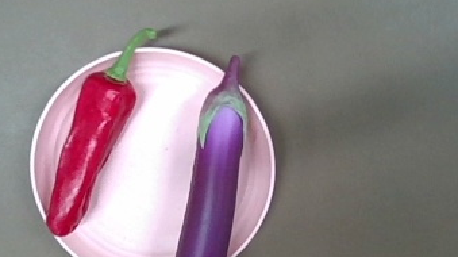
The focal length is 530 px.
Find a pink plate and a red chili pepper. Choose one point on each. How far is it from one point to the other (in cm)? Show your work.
Pink plate: at (127, 237), depth ≈ 45.7 cm
Red chili pepper: at (108, 98), depth ≈ 39.5 cm
Gap across the image ≈ 11.1 cm
Depth gap = 45.7 - 39.5 = 6.2 cm
Distance = √(gap across the image² + depth gap²) = √(11.1² + 6.2²) = 12.7 cm
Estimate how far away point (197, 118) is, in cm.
43.7
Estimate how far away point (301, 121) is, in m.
0.446
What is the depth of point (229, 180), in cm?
40.0
